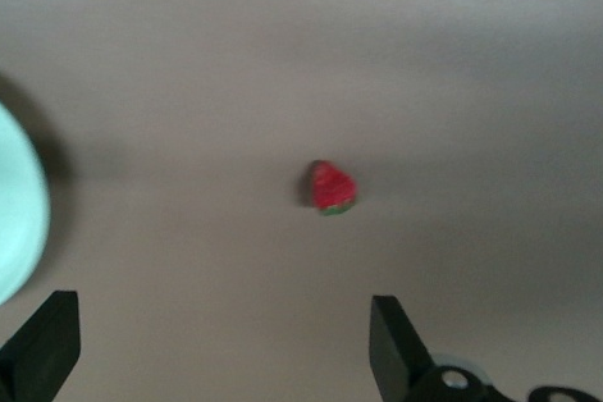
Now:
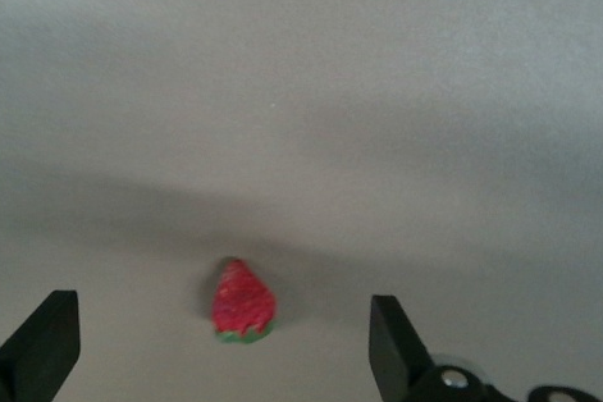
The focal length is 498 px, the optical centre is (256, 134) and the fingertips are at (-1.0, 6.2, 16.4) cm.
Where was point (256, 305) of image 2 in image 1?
[345, 186]
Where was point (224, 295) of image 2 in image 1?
[322, 184]
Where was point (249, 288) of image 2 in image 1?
[337, 177]
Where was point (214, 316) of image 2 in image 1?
[317, 199]
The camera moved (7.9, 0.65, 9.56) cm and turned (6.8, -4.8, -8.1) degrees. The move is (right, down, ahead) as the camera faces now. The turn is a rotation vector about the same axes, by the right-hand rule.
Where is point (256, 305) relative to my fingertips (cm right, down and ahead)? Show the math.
Match in image 1: (345, 186)
Lens distortion: small
With the camera's turn undone = (345, 186) rotated by (-6.8, 4.8, 8.1) degrees = (378, 264)
Parallax in x = 378 − 256 = 122 px
Pixels from centre = 378 − 256 = 122 px
Depth = (focal length × move right − pixels from centre × move ahead) / parallax = (498 × 7.9 − 122 × 9.56) / 122 = (3934.2 − 1166.32) / 122 = 2767.88 / 122 = 22.7 cm
Right of the camera = (x − centre x) × depth / focal length = (256 − 256) × 22.7 / 498 = 0.0 cm
Down from the camera = (y − centre y) × depth / focal length = (305 − 134) × 22.7 / 498 = 7.8 cm
Offset = (right, down, depth) − fingertips = (0.0, 7.8, 22.7) − (-1.0, 6.2, 16.4) = (1.0, 1.6, 6.3) cm
Would closing now pinch that exact spot? no
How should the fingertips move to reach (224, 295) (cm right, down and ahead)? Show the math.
Match in image 1: (322, 184)
Lens distortion: small
With the camera's turn undone = (322, 184) rotated by (-6.8, 4.8, 8.1) degrees = (354, 258)
Parallax in x = 354 − 224 = 130 px
Pixels from centre = 354 − 256 = 98 px
Depth = (focal length × move right − pixels from centre × move ahead) / parallax = (498 × 7.9 − 98 × 9.56) / 130 = (3934.2 − 936.88) / 130 = 2997.32 / 130 = 23.1 cm
Right of the camera = (x − centre x) × depth / focal length = (224 − 256) × 23.1 / 498 = -1.5 cm
Down from the camera = (y − centre y) × depth / focal length = (295 − 134) × 23.1 / 498 = 7.5 cm
Offset = (right, down, depth) − fingertips = (-1.5, 7.5, 23.1) − (-1.0, 6.2, 16.4) = (-0.5, 1.3, 6.7) cm
Would closing now pinch that exact spot? no
